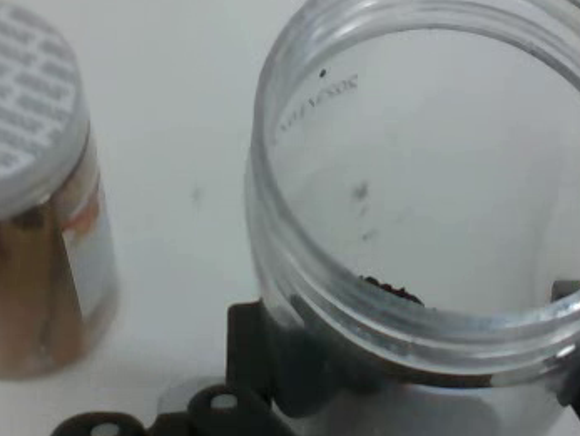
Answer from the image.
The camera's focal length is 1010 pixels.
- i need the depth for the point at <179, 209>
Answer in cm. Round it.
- 37 cm
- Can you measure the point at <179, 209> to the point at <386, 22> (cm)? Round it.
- 20 cm
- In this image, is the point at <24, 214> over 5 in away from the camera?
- yes
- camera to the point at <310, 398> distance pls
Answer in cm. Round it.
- 17 cm
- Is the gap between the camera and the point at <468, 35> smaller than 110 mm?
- no
